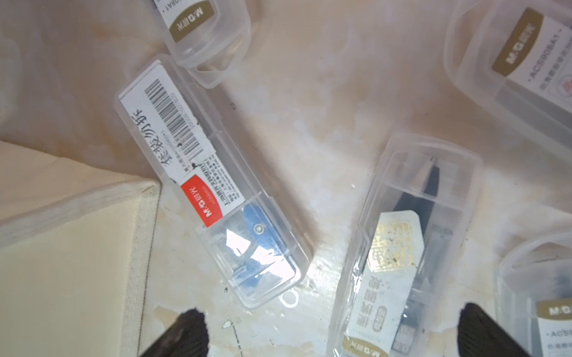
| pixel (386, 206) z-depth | 0.147 m. |
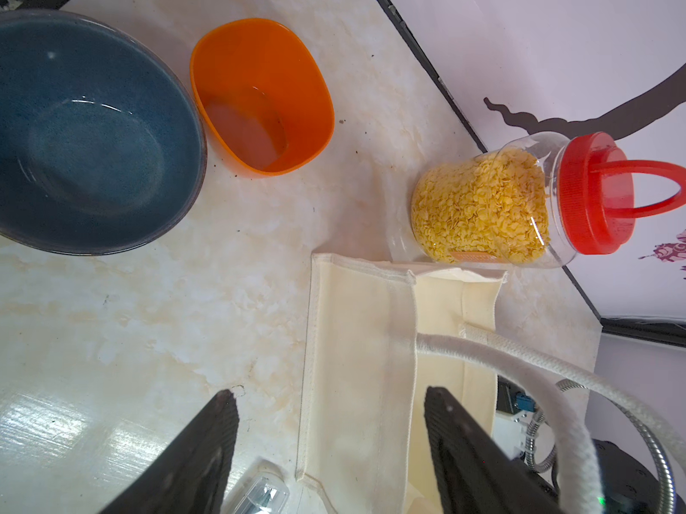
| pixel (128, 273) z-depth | 0.232 m. |
